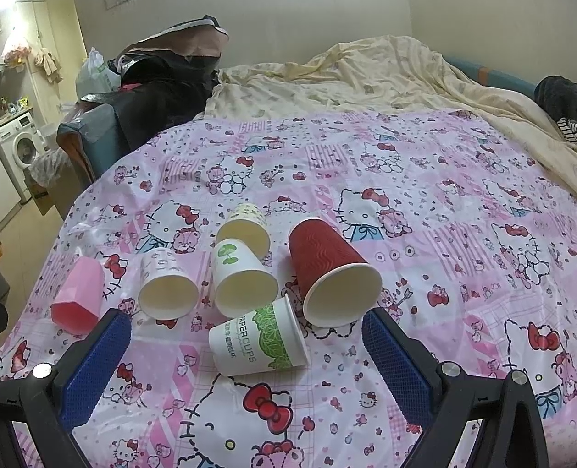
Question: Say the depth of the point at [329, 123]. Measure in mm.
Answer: 783

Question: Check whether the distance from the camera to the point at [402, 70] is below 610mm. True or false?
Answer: false

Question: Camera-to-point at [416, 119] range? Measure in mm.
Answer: 794

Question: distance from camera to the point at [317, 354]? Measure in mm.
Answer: 275

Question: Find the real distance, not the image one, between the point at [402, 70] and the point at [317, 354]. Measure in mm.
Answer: 1437

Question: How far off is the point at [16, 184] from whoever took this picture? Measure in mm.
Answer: 1656

